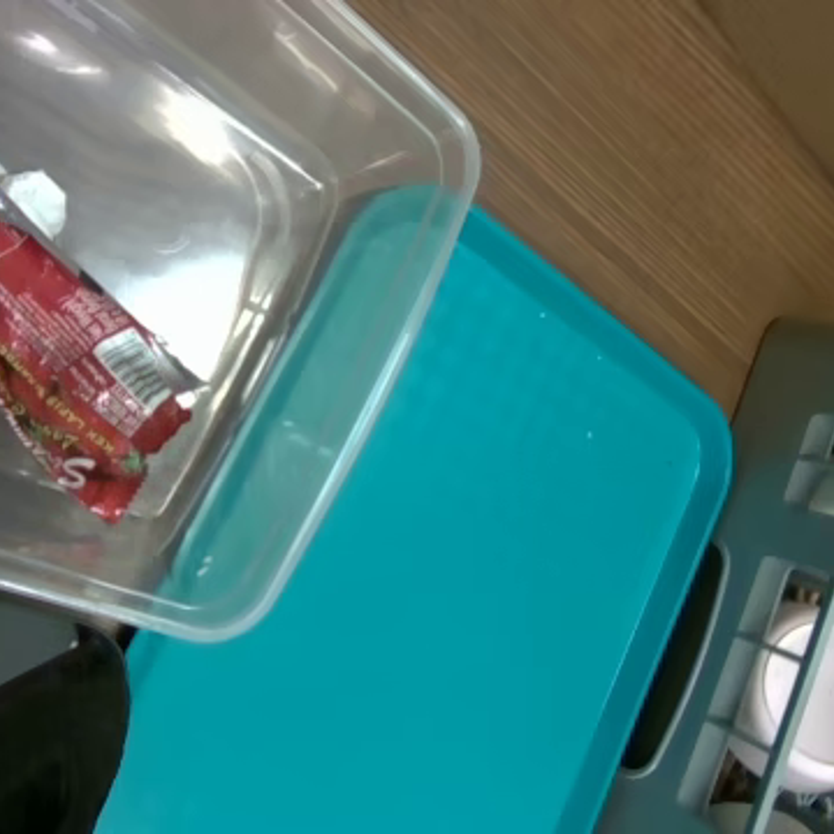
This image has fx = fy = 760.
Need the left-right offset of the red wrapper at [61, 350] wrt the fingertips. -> Left by 14.5 centimetres.
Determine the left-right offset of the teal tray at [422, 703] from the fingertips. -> Left by 3.4 centimetres.
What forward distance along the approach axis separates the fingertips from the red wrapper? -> 16.7 centimetres.
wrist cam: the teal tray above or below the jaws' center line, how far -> Down by 22.9 centimetres.
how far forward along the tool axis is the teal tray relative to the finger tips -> 21.2 centimetres.
